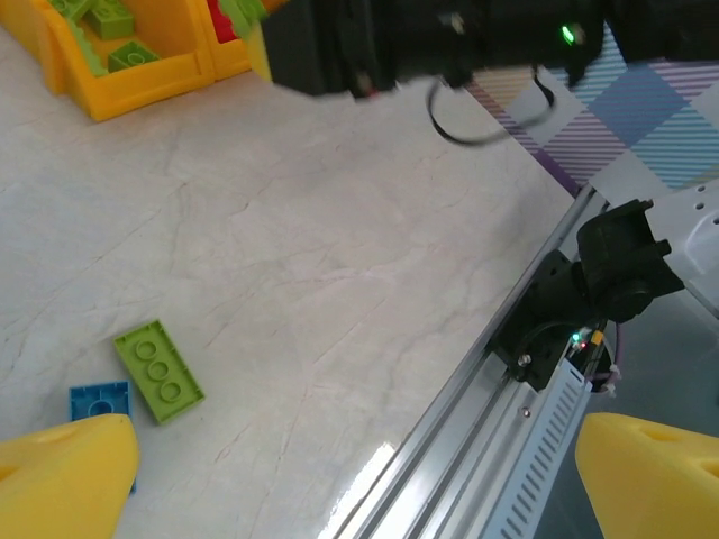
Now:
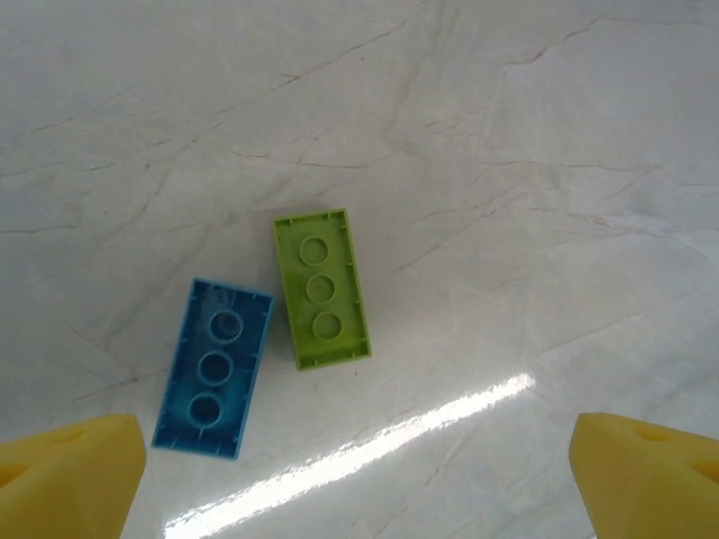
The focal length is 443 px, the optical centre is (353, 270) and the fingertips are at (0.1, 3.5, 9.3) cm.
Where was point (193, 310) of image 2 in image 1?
[74, 408]
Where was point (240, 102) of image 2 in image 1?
[66, 281]
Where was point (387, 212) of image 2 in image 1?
[187, 314]
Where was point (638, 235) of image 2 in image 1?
[341, 280]
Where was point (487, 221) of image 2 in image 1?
[251, 301]
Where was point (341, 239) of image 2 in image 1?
[162, 336]
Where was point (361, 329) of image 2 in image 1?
[193, 384]
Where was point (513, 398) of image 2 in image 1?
[309, 394]
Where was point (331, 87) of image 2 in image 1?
[126, 256]
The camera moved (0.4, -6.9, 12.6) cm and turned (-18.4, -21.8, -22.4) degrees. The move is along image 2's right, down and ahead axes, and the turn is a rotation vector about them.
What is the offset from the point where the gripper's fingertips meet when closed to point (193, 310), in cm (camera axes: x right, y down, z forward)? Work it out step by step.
In image 1: (74, 408)
Lens distortion: small
With the camera's turn undone = (74, 408) rotated by (18.4, 21.8, 22.4) degrees = (271, 187)
Parallax in y = 187 - 310 = -123 px
Pixels from centre = 187 - 270 = -83 px
Depth = (focal length × move down - pixels from centre × move ahead) / parallax = (443 × (-6.9) - (-83) × 12.6) / (-123) = (-3056.7 - (-1045.8)) / (-123) = -2010.9 / (-123) = 16.3 cm
Right of the camera = (x - centre x) × depth / focal length = (193 - 353) × 16.3 / 443 = -5.9 cm
Down from the camera = (y - centre y) × depth / focal length = (310 - 270) × 16.3 / 443 = 1.5 cm
From the fingertips = (right, down, depth) - fingertips = (-5.9, 1.5, 16.3) - (0.1, 3.5, 9.3) = (-6.0, -2.0, 7.0) cm
If I closed now, would that point be between the fingertips? no
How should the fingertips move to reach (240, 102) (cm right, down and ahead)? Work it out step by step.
In image 1: (66, 281)
Lens distortion: too large to triangulate
Estimated depth ≈ 19.4 cm
Right of the camera = (x - centre x) × depth / focal length = (240 - 353) × 19.4 / 443 = -4.9 cm
Down from the camera = (y - centre y) × depth / focal length = (102 - 270) × 19.4 / 443 = -7.4 cm
From the fingertips = (right, down, depth) - fingertips = (-4.9, -7.4, 19.4) - (0.1, 3.5, 9.3) = (-5.0, -10.9, 10.1) cm
If I closed now, would that point be between the fingertips? no
